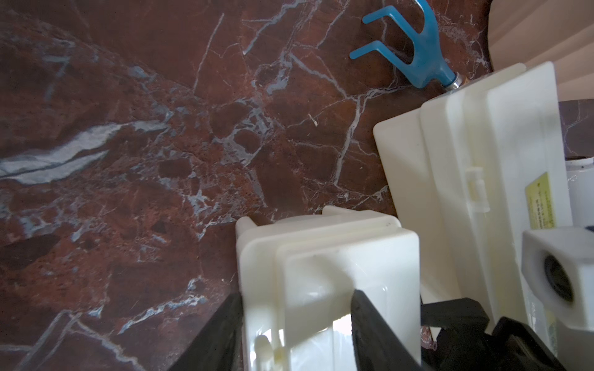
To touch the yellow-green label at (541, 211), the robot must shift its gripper eighteen centimetres right, zero centimetres up and six centimetres forward.
